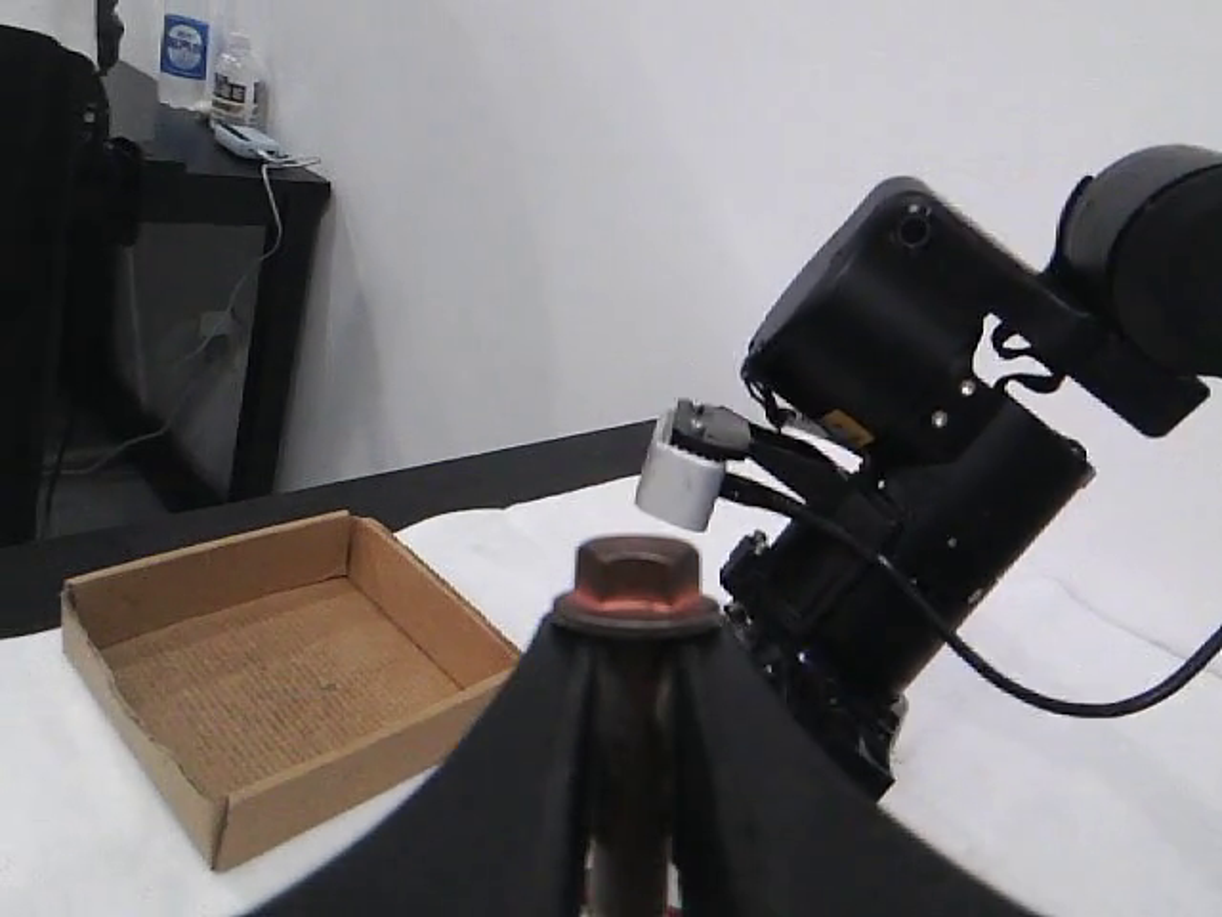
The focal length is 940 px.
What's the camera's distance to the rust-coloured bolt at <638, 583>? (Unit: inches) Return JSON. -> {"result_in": 4.1}
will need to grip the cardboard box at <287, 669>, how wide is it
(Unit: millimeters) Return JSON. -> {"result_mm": 163}
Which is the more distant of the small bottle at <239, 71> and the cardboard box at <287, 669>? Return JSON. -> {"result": "small bottle"}
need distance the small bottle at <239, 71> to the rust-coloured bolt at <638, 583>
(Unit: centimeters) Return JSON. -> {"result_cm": 161.6}
